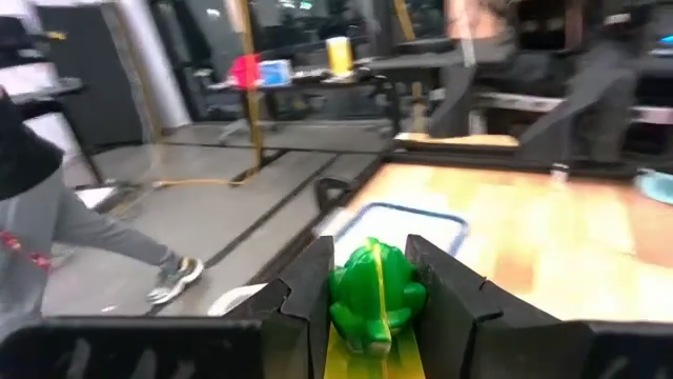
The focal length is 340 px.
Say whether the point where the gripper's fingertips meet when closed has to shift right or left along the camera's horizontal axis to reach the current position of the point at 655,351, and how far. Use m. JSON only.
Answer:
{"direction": "right", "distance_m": 0.023}

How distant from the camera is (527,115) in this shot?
27.3cm

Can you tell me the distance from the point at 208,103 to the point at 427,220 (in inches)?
170.54

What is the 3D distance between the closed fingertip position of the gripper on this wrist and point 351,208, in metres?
0.46

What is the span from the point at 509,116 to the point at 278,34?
379.2 centimetres

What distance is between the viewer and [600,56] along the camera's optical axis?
0.23 m

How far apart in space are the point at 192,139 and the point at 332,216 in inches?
163.66

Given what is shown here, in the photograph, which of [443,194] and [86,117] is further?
[86,117]

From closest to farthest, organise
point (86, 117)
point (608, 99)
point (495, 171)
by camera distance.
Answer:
point (608, 99)
point (495, 171)
point (86, 117)

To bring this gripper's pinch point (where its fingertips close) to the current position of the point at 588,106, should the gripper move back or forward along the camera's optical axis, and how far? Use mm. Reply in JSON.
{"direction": "forward", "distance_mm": 101}

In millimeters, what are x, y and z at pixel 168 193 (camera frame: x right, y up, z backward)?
(-1480, -2, -2935)

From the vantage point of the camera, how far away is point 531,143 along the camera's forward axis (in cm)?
20.4

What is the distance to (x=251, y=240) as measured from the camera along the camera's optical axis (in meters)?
2.08

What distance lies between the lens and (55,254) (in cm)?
234.9

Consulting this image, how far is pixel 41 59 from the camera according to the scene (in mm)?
3007

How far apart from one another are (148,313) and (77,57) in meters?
3.03

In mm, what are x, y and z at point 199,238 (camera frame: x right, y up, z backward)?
(-912, -296, -2205)

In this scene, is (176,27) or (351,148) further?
(176,27)

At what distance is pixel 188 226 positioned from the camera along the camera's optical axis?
7.774ft

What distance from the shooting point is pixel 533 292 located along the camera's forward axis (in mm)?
360

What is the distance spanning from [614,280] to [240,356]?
44.6 cm

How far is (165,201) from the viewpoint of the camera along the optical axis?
9.170 ft

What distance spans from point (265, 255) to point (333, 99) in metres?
2.47

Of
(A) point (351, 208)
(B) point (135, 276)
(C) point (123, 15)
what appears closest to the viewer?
(A) point (351, 208)

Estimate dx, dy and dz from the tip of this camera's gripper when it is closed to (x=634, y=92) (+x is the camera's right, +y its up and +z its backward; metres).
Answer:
(0.170, 0.081, -0.096)

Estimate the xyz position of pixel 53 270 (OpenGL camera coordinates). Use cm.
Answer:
(-185.3, -49.8, -217.7)

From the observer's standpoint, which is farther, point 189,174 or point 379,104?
point 379,104
